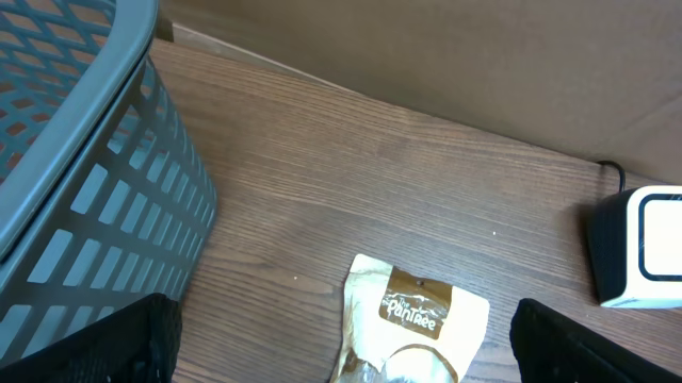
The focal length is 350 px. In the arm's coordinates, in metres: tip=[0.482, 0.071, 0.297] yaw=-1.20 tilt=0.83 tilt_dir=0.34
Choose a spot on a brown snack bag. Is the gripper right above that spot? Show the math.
Brown snack bag: at (416, 319)
Where the gripper would land: (331, 325)
Error right in the picture: about 0.086 m
Error up in the picture: about 0.006 m
Picture right, in the arm's axes = (cos(yaw), sin(yaw)) = (cos(-1.20), sin(-1.20)) = (0.362, -0.932)
Picture up, in the arm's axes = (-sin(yaw), cos(yaw)) = (0.932, 0.362)
Move = error right * picture right + error up * picture up = 0.086 * (0.362, -0.932) + 0.006 * (0.932, 0.362) = (0.037, -0.078) m
New position = tip + move = (0.482, 0.071) + (0.037, -0.078) = (0.519, -0.007) m
Length of the move = sqrt(0.037^2 + (-0.078)^2) = 0.086 m
Lined up (within 0.02 m)? 0.086 >= 0.02, so no
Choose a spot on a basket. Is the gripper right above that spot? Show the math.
Basket: at (108, 190)
Where the gripper would land: (331, 325)
Error right in the picture: about -0.125 m
Error up in the picture: about 0.065 m
Picture right, in the arm's axes = (cos(yaw), sin(yaw)) = (cos(-1.20), sin(-1.20)) = (0.362, -0.932)
Picture up, in the arm's axes = (-sin(yaw), cos(yaw)) = (0.932, 0.362)
Move = error right * picture right + error up * picture up = -0.125 * (0.362, -0.932) + 0.065 * (0.932, 0.362) = (0.015, 0.140) m
New position = tip + move = (0.482, 0.071) + (0.015, 0.140) = (0.497, 0.211) m
Length of the move = sqrt(0.015^2 + 0.140^2) = 0.141 m
Lined up (within 0.02 m)? 0.141 >= 0.02, so no
